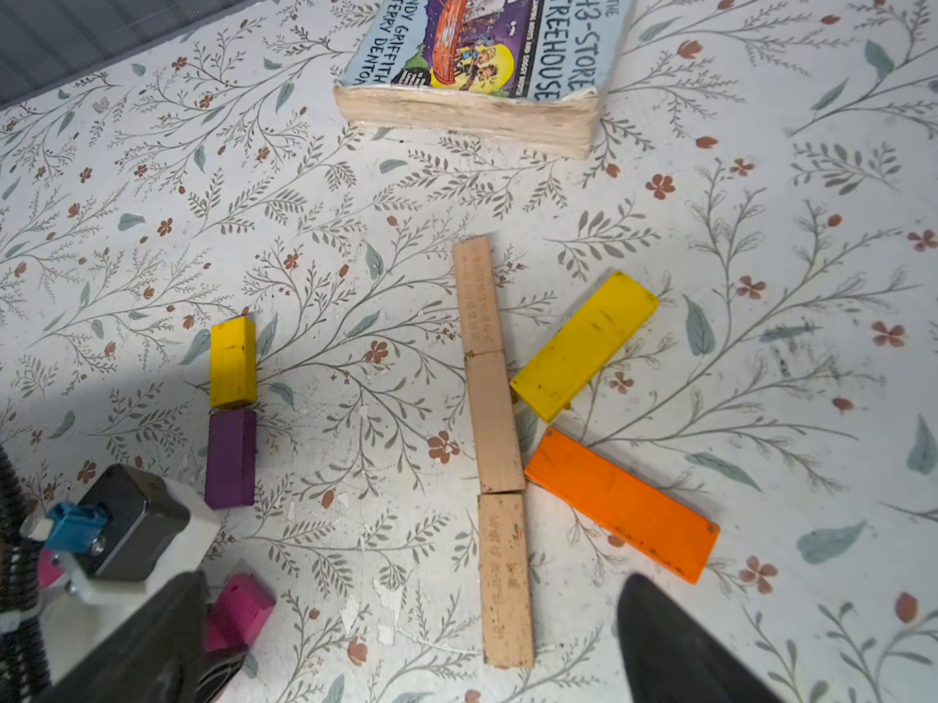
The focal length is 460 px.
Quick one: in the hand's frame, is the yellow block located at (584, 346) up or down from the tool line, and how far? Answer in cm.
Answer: Down 3.3 centimeters
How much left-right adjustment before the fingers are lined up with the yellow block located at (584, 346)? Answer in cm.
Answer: Right 9.6 centimeters
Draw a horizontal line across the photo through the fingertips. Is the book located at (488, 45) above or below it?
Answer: Above
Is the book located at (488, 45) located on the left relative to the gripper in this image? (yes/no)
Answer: No
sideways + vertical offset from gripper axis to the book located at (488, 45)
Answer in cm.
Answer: Right 5.1 centimeters, up 11.8 centimeters
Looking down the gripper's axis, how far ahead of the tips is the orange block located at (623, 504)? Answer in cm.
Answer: About 11.3 centimeters
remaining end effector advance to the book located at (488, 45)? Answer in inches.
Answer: About 12.9 inches
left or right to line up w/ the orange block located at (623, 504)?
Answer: Right
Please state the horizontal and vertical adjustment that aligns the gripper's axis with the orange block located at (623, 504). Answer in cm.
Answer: Right 10.6 centimeters, down 8.7 centimeters
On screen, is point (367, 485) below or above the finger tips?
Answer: Above
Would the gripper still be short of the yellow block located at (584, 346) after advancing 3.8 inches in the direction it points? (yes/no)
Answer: Yes
